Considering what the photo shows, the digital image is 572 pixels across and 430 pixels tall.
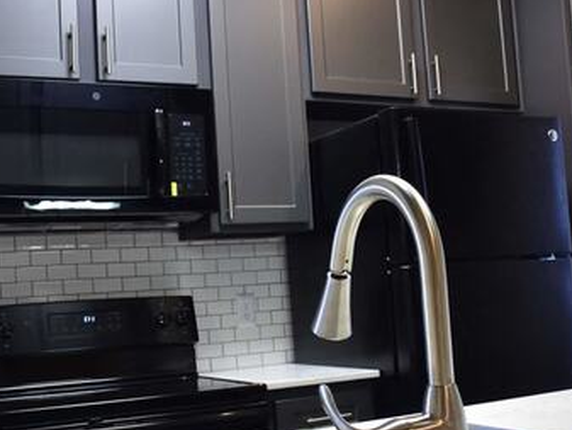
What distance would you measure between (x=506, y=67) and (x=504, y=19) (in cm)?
20

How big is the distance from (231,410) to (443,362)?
160cm

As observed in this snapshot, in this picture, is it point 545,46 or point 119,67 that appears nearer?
point 119,67

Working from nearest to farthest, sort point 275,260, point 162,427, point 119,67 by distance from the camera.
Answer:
point 162,427, point 119,67, point 275,260

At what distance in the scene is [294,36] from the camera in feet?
9.81

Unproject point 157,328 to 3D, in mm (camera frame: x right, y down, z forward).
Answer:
(-450, 399, 2911)

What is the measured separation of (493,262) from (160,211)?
113 centimetres

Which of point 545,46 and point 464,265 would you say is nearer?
point 464,265

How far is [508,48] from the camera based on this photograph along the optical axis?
3377 millimetres

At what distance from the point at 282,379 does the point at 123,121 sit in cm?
95

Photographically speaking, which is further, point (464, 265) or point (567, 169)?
point (567, 169)

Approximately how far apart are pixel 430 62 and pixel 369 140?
599 mm

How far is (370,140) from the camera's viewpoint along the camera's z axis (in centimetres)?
278

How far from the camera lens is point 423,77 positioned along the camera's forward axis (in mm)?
3182

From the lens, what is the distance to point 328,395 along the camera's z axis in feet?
2.83

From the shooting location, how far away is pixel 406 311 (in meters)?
2.62

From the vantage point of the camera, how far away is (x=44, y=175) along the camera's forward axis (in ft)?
8.33

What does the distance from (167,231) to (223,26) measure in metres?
0.76

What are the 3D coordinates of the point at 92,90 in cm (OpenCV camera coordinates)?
(-59, -38, 261)

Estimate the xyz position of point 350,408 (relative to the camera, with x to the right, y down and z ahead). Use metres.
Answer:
(0.21, 0.63, 2.65)

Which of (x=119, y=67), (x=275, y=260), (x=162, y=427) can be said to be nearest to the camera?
(x=162, y=427)

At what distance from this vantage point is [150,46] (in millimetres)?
2758

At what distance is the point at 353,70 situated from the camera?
3.06 m
